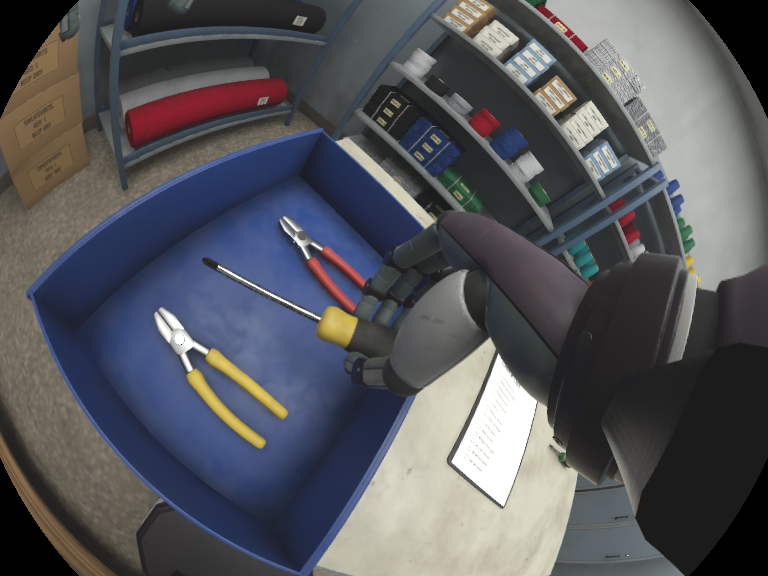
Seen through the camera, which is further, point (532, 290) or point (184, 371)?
point (184, 371)

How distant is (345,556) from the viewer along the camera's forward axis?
0.177 m

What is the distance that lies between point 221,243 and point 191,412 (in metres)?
0.198

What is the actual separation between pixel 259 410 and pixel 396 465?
0.188 meters

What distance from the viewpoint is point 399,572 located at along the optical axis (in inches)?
7.43

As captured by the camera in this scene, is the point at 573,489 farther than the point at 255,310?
Yes

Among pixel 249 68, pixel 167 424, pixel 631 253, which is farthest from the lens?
pixel 249 68

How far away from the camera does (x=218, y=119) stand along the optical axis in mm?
1083

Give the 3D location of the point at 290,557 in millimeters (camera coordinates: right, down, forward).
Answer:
(-76, 219, 110)

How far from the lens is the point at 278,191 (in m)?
0.345

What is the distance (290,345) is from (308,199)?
0.231m

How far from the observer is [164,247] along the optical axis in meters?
0.209

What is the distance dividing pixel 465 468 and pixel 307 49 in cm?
261.4

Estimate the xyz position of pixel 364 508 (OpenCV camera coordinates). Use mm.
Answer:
(-24, 268, 225)

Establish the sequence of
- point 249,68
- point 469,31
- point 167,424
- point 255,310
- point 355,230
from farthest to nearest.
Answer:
1. point 249,68
2. point 469,31
3. point 355,230
4. point 255,310
5. point 167,424

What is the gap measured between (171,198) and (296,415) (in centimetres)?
25.7

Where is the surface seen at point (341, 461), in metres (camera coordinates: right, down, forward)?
(-0.040, 0.164, 0.198)

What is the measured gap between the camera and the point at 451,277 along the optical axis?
88 millimetres

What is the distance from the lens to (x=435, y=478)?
0.294 m

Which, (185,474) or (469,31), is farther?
(469,31)

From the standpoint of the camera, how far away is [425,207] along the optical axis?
1499mm

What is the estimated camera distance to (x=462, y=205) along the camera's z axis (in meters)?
1.382

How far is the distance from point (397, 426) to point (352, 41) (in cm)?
221.8
